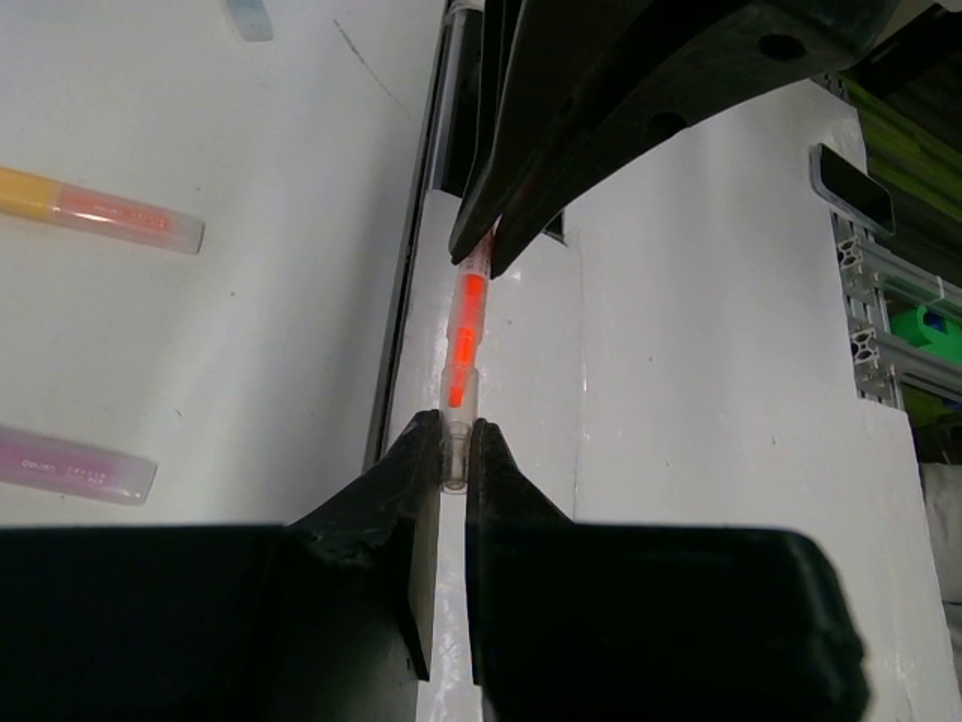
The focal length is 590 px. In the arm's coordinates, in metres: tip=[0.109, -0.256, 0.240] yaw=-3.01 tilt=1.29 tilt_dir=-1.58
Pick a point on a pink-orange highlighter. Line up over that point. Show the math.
Pink-orange highlighter: at (32, 196)
Where the gripper would land: (302, 525)
Offset right in the picture ≈ -0.167 m
Offset up in the picture ≈ 0.161 m
Picture right, in the arm's axes = (cos(yaw), sin(yaw)) = (cos(-3.01), sin(-3.01)) = (-0.991, -0.131)
Picture up, in the arm's axes = (-sin(yaw), cos(yaw)) = (0.131, -0.991)
Move = offset right × picture right + offset up × picture up = -0.167 × (-0.991, -0.131) + 0.161 × (0.131, -0.991) = (0.187, -0.138) m
New position = tip + move = (0.109, -0.256) + (0.187, -0.138) = (0.296, -0.394) m
Distance to move = √(0.187² + (-0.138)²) = 0.232 m
Already lined up (within 0.02 m)? 0.232 ≥ 0.02, so no
